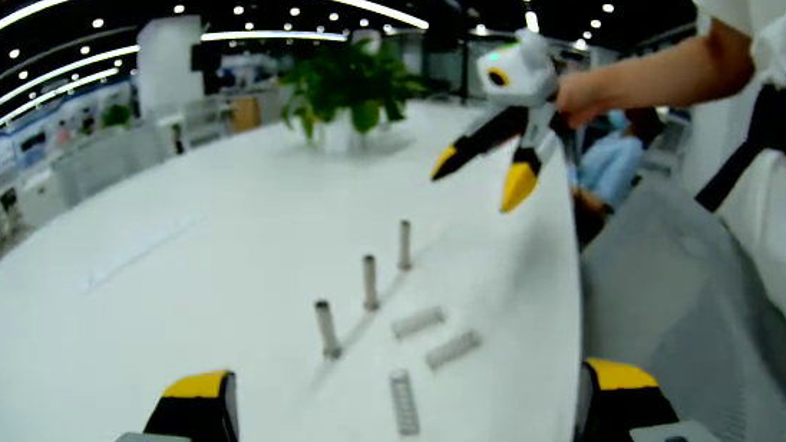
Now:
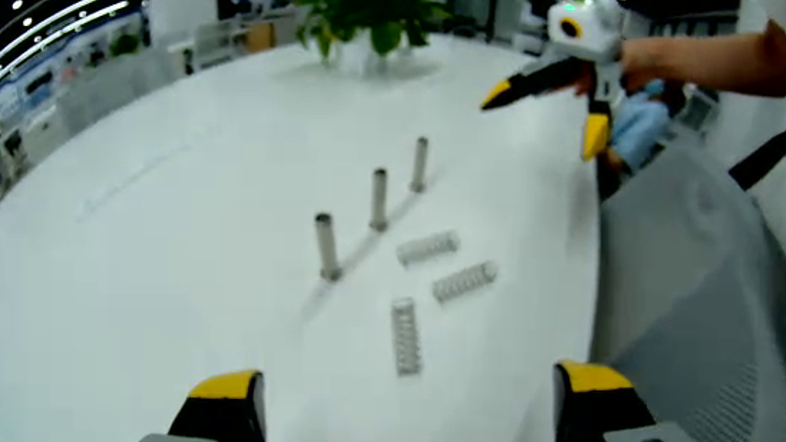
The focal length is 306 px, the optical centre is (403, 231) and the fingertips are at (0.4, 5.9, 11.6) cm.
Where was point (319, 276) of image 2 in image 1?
[322, 355]
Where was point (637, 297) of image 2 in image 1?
[626, 339]
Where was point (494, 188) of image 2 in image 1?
[475, 258]
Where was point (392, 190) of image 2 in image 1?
[381, 273]
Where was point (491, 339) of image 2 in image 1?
[481, 397]
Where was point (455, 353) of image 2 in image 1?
[450, 414]
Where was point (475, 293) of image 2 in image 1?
[464, 358]
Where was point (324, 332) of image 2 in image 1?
[330, 403]
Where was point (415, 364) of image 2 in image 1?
[414, 426]
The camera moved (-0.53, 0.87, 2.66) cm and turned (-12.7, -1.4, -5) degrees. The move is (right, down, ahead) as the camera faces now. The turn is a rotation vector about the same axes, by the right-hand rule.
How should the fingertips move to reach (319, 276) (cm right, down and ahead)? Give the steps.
Same point in image 1: (322, 355)
Lens distortion: small
Corrected for the turn = (322, 355) rotated by (12.7, 1.4, 5) degrees = (327, 274)
Shift in x = 327 − 319 = 8 px, too small to triangulate
Depth ≈ 22.7 cm
Right of the camera ≈ -6.5 cm
Down from the camera ≈ 3.5 cm
From the fingertips = (right, down, depth) − fingertips = (-6.5, 3.5, 22.7) − (0.4, 5.9, 11.6) = (-6.9, -2.4, 11.1) cm
Between the fingers? no
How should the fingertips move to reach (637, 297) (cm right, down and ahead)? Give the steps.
Same point in image 1: (626, 339)
Lens distortion: too large to triangulate
Depth ≈ 22.2 cm
Right of the camera ≈ 22.2 cm
Down from the camera ≈ 6.3 cm
From the fingertips = (right, down, depth) − fingertips = (22.2, 6.3, 22.2) − (0.4, 5.9, 11.6) = (21.8, 0.4, 10.6) cm
Between the fingers? no
